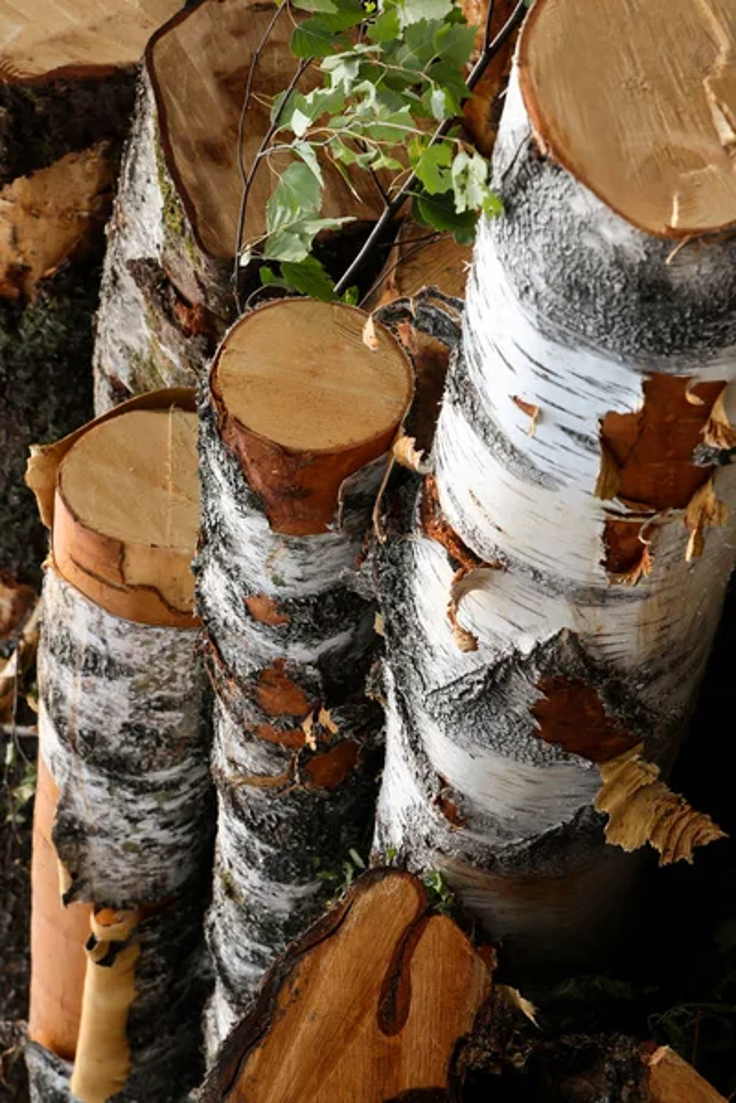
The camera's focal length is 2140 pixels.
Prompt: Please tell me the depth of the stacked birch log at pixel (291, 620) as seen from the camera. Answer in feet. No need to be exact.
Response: The distance from the camera to the stacked birch log at pixel (291, 620) is 4 ft.

